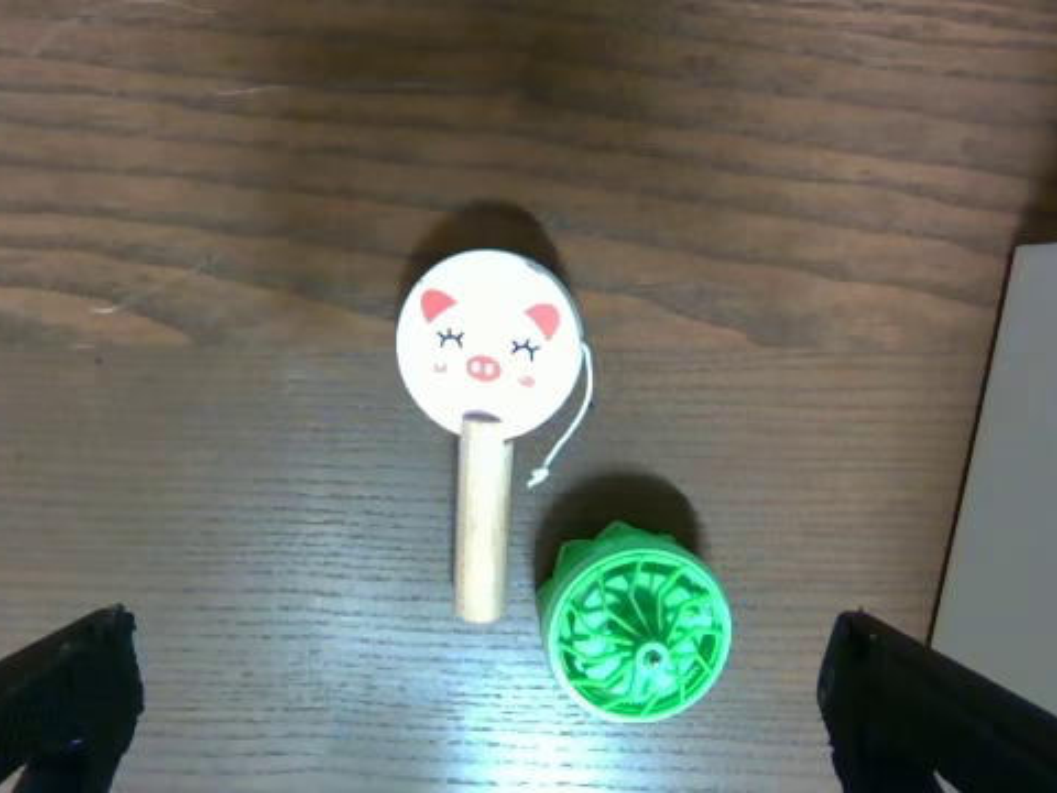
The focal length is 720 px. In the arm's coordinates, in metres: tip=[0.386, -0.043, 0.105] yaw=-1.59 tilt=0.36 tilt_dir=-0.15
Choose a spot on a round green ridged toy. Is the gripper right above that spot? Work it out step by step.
Round green ridged toy: pixel (633, 606)
Going straight down, the gripper lands at: (448, 472)
Offset right in the picture ~ 0.049 m
Offset up in the picture ~ -0.031 m
Picture right, in the arm's axes = (cos(yaw), sin(yaw)) = (cos(-1.59), sin(-1.59)) = (-0.019, -1.000)
Picture up, in the arm's axes = (-sin(yaw), cos(yaw)) = (1.000, -0.019)
Move = offset right * picture right + offset up * picture up = 0.049 * (-0.019, -1.000) + (-0.031) * (1.000, -0.019) = (-0.032, -0.048) m
Goal = tip + move = (0.386, -0.043) + (-0.032, -0.048) = (0.354, -0.091) m
Length of the move = sqrt((-0.032)**2 + (-0.048)**2) = 0.058 m
Lined up (within 0.02 m)? 0.058 >= 0.02, so no
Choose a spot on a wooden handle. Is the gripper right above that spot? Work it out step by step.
Wooden handle: pixel (487, 450)
Going straight down, the gripper lands at: (448, 472)
Offset right in the picture ~ 0.010 m
Offset up in the picture ~ 0.010 m
Picture right, in the arm's axes = (cos(yaw), sin(yaw)) = (cos(-1.59), sin(-1.59)) = (-0.019, -1.000)
Picture up, in the arm's axes = (-sin(yaw), cos(yaw)) = (1.000, -0.019)
Move = offset right * picture right + offset up * picture up = 0.010 * (-0.019, -1.000) + 0.010 * (1.000, -0.019) = (0.010, -0.010) m
Goal = tip + move = (0.386, -0.043) + (0.010, -0.010) = (0.396, -0.053) m
Length of the move = sqrt(0.010**2 + (-0.010)**2) = 0.014 m
Lined up (within 0.02 m)? 0.014 < 0.02, so yes
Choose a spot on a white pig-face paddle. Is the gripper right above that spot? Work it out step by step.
White pig-face paddle: pixel (492, 351)
Going straight down, the gripper lands at: (448, 472)
Offset right in the picture ~ 0.010 m
Offset up in the picture ~ 0.036 m
Picture right, in the arm's axes = (cos(yaw), sin(yaw)) = (cos(-1.59), sin(-1.59)) = (-0.019, -1.000)
Picture up, in the arm's axes = (-sin(yaw), cos(yaw)) = (1.000, -0.019)
Move = offset right * picture right + offset up * picture up = 0.010 * (-0.019, -1.000) + 0.036 * (1.000, -0.019) = (0.036, -0.011) m
Goal = tip + move = (0.386, -0.043) + (0.036, -0.011) = (0.422, -0.054) m
Length of the move = sqrt(0.036**2 + (-0.011)**2) = 0.038 m
Lined up (within 0.02 m)? 0.038 >= 0.02, so no
